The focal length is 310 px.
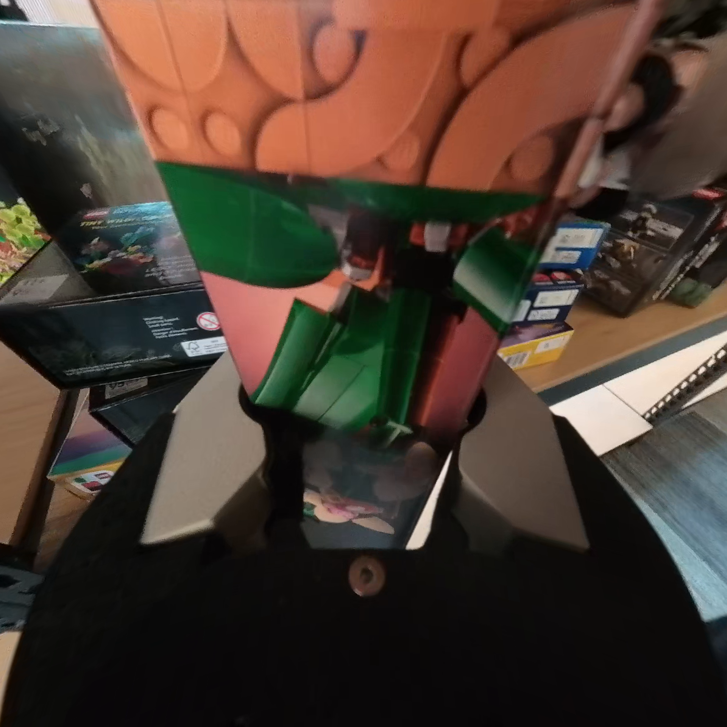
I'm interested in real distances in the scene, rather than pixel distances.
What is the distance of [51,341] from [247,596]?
0.636 feet

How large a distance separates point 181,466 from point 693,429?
1.520 metres

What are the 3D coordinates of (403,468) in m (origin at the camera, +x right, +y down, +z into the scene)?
(0.012, 0.032, 0.094)

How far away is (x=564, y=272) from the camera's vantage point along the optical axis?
0.299m

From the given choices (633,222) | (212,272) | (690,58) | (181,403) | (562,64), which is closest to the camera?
(562,64)

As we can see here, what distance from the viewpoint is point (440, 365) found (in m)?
0.067

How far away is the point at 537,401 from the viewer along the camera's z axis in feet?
0.301

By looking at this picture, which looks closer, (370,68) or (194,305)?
(370,68)

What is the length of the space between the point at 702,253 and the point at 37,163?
65.8 cm

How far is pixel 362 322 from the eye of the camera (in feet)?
0.206

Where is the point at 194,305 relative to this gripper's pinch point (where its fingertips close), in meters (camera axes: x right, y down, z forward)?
(-0.093, -0.017, 0.015)

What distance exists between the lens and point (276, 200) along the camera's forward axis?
0.050 metres

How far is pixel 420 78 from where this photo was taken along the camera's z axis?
0.124 feet

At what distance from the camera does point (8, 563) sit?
17.3cm

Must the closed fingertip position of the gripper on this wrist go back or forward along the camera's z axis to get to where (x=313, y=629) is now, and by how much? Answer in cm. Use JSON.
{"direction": "back", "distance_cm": 10.8}

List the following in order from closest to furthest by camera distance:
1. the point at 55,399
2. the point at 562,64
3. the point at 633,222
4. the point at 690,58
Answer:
the point at 562,64, the point at 690,58, the point at 55,399, the point at 633,222

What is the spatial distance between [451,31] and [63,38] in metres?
0.434

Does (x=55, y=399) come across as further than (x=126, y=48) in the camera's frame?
Yes

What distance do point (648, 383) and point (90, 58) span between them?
1.505 meters

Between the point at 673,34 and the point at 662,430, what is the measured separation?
1306 mm

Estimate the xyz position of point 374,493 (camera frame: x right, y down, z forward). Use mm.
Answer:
(4, 45, 105)

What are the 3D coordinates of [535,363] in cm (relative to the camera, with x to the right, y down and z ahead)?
(18.9, 0.0, 33.5)

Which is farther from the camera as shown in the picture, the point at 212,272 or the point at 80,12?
the point at 80,12

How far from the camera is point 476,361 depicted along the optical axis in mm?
66

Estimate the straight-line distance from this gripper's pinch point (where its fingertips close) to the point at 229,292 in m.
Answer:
0.093

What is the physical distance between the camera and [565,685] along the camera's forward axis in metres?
0.039

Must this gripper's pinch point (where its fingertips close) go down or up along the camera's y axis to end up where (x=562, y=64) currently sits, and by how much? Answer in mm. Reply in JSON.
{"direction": "up", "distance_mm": 19}
